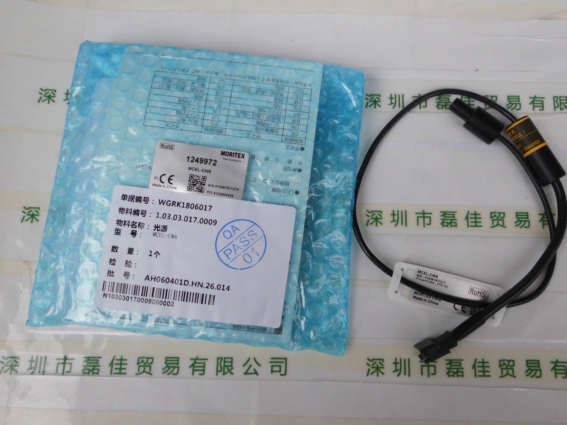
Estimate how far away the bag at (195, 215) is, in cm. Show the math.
Edges: (52, 188), (351, 215)
Real size ≈ 15.7 cm
Size in the image = √((351 - 52)² + (215 - 188)²) = 300 px
Focal length ≈ 500 px
Depth = focal length × real size / size in the image = 500 × 15.7 / 300 = 26.2 cm
